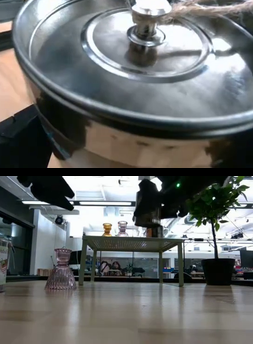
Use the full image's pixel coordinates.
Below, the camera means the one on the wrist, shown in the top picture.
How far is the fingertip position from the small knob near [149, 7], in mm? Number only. 53
